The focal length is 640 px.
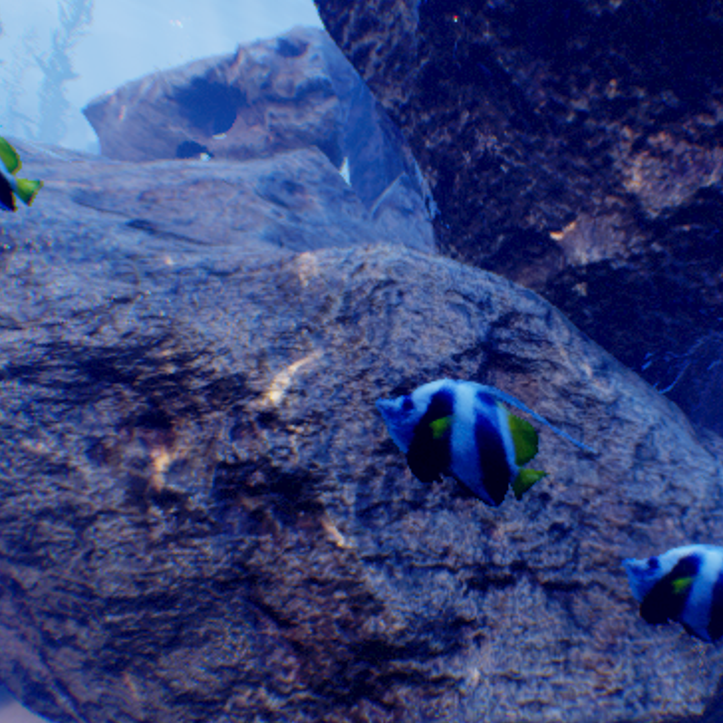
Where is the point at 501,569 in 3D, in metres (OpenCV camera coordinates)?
(0.71, 1.04, 3.06)

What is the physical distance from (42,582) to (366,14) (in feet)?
12.3

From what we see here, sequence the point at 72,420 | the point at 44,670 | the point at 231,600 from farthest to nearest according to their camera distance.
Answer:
1. the point at 44,670
2. the point at 72,420
3. the point at 231,600

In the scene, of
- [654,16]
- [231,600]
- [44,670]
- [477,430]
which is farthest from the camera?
[44,670]

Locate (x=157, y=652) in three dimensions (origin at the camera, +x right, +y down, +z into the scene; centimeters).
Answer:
(-102, 151, 349)

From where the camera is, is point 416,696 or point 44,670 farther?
point 44,670

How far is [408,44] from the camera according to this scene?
367 centimetres

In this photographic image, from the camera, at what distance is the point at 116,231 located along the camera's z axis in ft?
13.7

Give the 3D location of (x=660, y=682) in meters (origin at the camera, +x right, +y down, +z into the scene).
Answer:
(1.51, 1.62, 2.96)

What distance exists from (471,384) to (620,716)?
6.25 ft

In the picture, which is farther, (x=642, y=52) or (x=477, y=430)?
(x=642, y=52)

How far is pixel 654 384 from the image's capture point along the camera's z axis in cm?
395

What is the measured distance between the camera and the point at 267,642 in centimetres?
320

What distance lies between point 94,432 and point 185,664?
128 cm

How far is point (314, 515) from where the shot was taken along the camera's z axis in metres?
3.13

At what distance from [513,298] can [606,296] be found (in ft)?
1.78

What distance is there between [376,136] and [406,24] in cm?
398

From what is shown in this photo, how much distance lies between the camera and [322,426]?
3.20 m

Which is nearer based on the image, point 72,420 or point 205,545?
point 205,545

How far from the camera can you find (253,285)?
3.67 meters

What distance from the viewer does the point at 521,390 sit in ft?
11.2

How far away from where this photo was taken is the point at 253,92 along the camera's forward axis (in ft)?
21.4

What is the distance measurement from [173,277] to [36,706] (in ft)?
10.1
